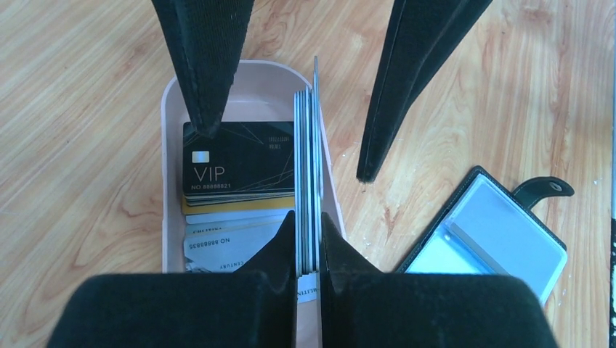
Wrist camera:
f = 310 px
Q1. Please compare pixel (341,154) and pixel (200,32) and say which is nearer to the camera.
A1. pixel (200,32)

Q2. Which is nearer to the camera, would you say: pixel (206,48) or pixel (172,238)?
A2. pixel (206,48)

Q3. please estimate depth for pixel (471,213)
(in millimeters)
A3. approx. 247 mm

Q4. Checking: how far is pixel (111,88) from my camera right now (millimeters)?
A4. approx. 233 mm

Q5. So how far away from us is pixel (589,332) in this picture (millimeters)?
A5. approx. 248 mm

